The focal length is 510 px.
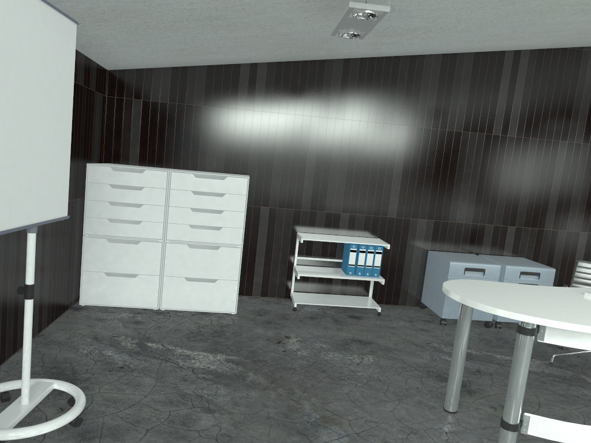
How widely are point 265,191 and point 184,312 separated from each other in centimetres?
134

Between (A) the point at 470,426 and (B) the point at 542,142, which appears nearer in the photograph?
(A) the point at 470,426

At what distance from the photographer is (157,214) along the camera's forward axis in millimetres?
4153

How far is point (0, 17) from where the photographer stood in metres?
1.86

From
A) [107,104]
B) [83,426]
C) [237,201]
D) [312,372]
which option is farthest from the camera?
[107,104]

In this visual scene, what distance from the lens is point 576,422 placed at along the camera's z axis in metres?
2.91

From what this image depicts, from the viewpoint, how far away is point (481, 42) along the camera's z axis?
4.45m

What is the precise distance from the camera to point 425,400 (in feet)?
9.94

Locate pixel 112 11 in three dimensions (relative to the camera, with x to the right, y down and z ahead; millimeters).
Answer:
(-1036, -1193, 2903)

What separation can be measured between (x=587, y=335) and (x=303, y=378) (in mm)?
1619

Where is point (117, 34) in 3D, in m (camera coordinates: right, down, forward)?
(-1.18, -1.24, 3.39)

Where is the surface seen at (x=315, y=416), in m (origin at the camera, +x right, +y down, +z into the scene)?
(0.11, 1.04, 2.72)

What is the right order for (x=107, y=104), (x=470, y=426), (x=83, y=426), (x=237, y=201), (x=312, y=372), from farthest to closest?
1. (x=107, y=104)
2. (x=237, y=201)
3. (x=312, y=372)
4. (x=470, y=426)
5. (x=83, y=426)

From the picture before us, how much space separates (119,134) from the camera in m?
4.62

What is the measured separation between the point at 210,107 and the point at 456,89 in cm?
233

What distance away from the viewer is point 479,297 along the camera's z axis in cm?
247

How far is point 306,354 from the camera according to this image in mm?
3579

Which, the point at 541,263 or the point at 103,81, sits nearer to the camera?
the point at 103,81

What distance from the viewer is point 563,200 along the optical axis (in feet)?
16.7

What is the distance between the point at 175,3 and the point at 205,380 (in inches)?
85.2

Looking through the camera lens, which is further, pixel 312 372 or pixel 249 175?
pixel 249 175

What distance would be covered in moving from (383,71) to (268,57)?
1105 mm

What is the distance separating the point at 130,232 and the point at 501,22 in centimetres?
327
